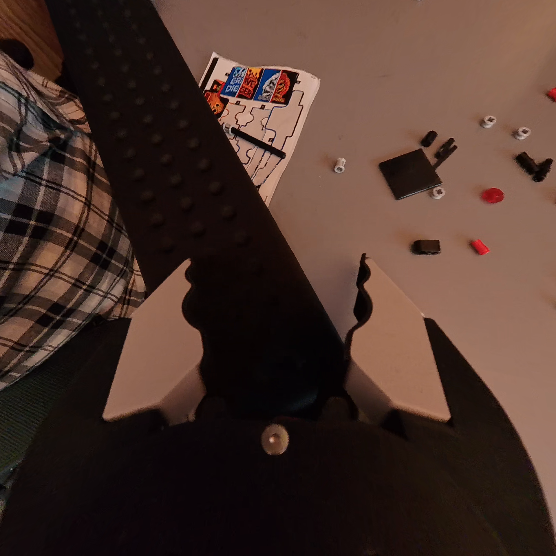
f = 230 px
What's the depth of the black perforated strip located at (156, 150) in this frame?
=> Approx. 0.177 metres
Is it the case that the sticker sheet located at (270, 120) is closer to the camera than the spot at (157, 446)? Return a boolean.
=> False
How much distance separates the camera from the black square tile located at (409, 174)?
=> Approx. 0.168 metres
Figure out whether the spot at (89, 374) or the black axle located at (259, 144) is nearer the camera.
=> The spot at (89, 374)
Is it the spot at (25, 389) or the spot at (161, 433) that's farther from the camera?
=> The spot at (25, 389)
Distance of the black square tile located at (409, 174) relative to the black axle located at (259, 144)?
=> Approx. 0.116 metres
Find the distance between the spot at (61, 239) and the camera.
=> Approx. 0.225 metres
